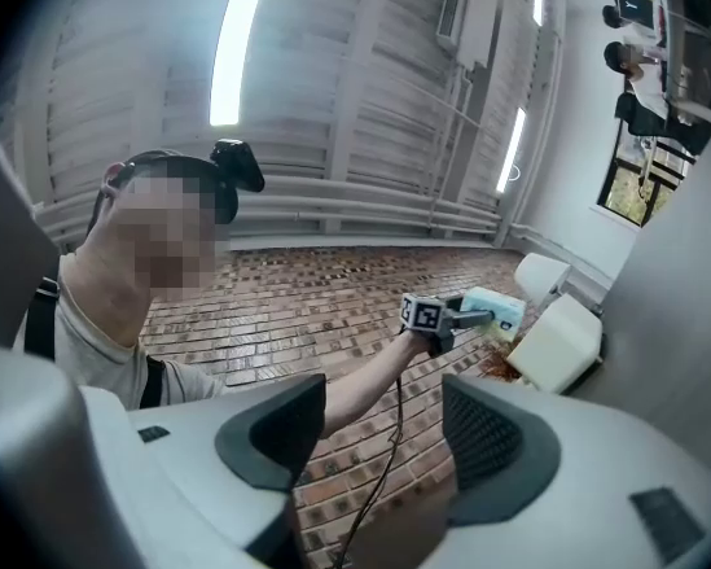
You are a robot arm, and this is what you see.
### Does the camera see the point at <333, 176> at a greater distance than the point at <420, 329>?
Yes

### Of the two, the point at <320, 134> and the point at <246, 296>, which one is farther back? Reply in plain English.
Probably the point at <320, 134>.

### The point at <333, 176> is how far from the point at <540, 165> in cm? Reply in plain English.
I get 358 centimetres.

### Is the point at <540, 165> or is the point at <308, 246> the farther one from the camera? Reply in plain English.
The point at <540, 165> is more distant.

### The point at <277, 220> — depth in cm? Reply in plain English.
Close to 173 centimetres.

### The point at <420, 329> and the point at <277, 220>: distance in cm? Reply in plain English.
Estimated: 176 centimetres.

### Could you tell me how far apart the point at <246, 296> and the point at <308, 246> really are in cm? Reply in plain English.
Straight line: 72 centimetres.

